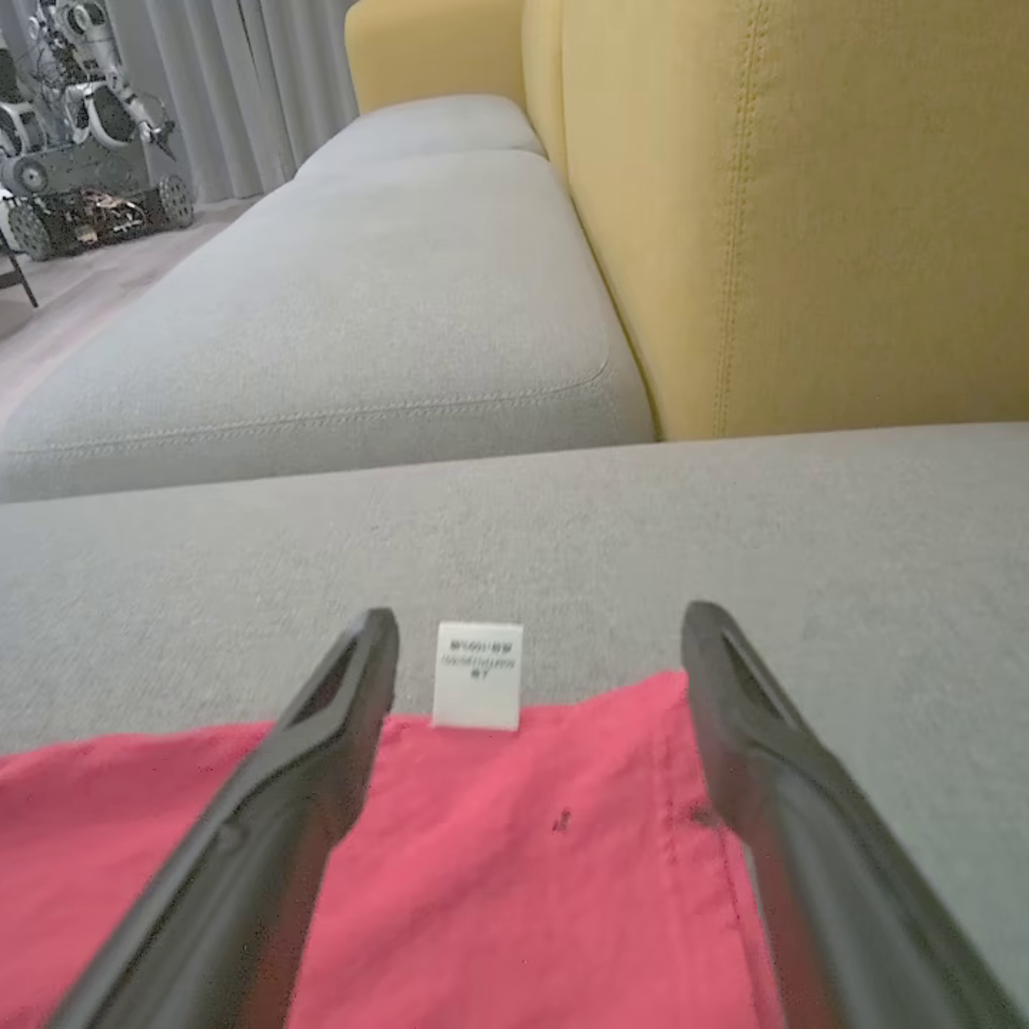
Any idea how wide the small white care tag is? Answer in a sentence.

Side to side, the width of the small white care tag is about 0.026 m.

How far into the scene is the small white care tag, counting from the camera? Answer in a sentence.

The depth of the small white care tag is 0.213 m.

